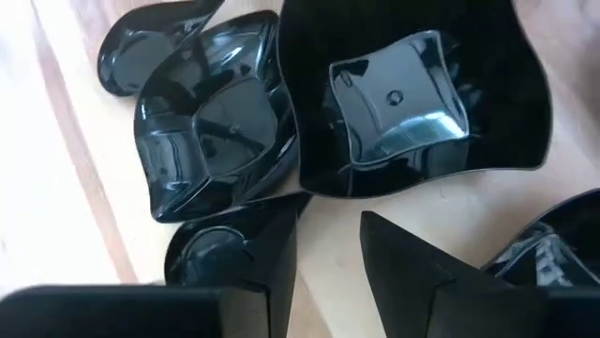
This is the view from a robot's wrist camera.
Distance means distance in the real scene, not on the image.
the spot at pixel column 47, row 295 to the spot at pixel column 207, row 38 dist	12.4 centimeters
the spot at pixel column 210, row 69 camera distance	13.6 centimeters
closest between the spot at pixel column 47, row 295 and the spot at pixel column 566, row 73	the spot at pixel column 47, row 295
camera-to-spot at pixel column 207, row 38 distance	13.5 centimeters
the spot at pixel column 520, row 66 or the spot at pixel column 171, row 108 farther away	the spot at pixel column 171, row 108
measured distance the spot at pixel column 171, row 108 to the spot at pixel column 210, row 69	2.7 centimeters
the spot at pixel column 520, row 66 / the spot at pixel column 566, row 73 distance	3.8 centimeters
